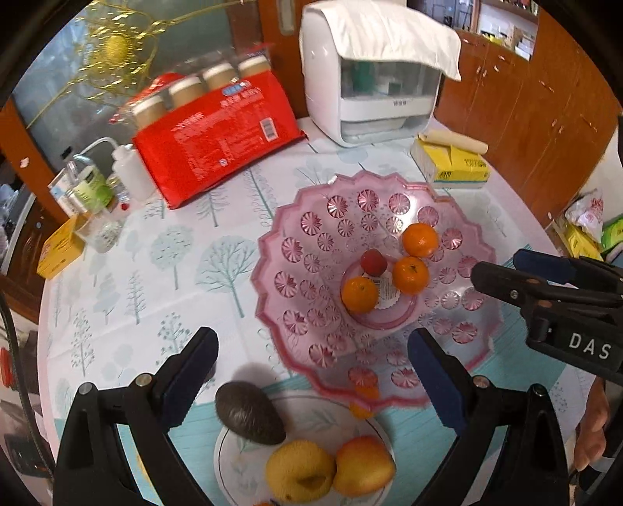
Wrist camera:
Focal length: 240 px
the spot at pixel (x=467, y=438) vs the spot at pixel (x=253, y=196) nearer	The spot at pixel (x=467, y=438).
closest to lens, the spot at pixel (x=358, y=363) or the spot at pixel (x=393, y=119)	The spot at pixel (x=358, y=363).
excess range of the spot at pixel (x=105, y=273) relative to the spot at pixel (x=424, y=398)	160 mm.
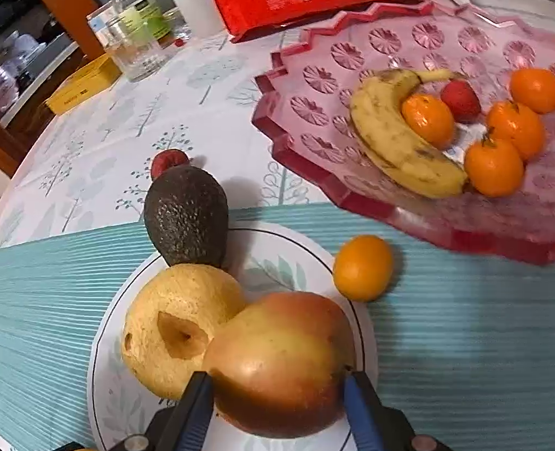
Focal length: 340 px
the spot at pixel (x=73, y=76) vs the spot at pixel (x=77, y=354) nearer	The spot at pixel (x=77, y=354).
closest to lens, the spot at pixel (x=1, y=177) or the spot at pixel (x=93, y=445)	The spot at pixel (x=93, y=445).
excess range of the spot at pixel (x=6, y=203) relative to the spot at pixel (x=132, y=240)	197 mm.
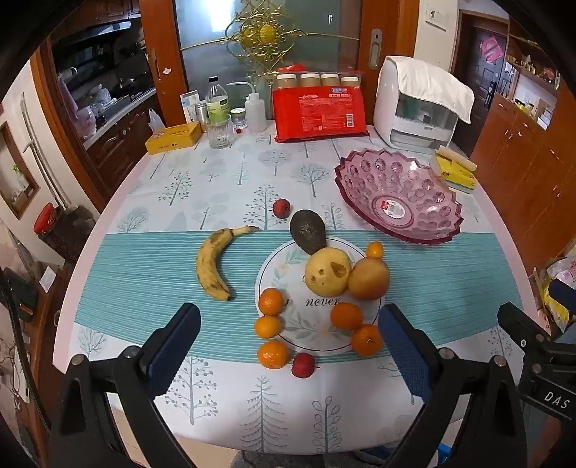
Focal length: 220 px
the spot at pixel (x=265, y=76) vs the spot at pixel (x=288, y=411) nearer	The spot at pixel (x=288, y=411).
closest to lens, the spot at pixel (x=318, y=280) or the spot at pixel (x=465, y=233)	The spot at pixel (x=318, y=280).
